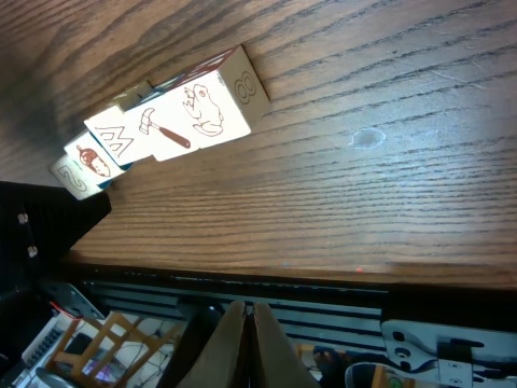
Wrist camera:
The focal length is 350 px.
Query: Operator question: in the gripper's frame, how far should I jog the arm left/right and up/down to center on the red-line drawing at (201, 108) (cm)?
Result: left: 2.0cm, up: 4.2cm
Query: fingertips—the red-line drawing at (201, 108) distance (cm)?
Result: ~9.1cm
